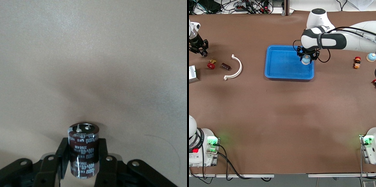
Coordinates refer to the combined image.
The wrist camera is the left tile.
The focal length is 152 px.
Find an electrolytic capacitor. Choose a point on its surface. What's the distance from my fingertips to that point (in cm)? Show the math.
Where the fingertips would meet: pixel (83, 152), depth ≈ 16.4 cm
Electrolytic capacitor: pixel (83, 149), depth ≈ 13.4 cm
Forward = object depth - fingertip depth = 13.4 - 16.4 = -3.0 cm
Right of the fingertips ≈ 0.1 cm
Down from the fingertips ≈ -1.4 cm
Straight-line distance = √(forward² + right² + down²) = √((-3.0)² + 0.1² + (-1.4)²) = 3.3 cm
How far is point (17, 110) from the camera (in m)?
0.168
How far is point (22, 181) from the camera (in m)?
0.104
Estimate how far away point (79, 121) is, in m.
0.168
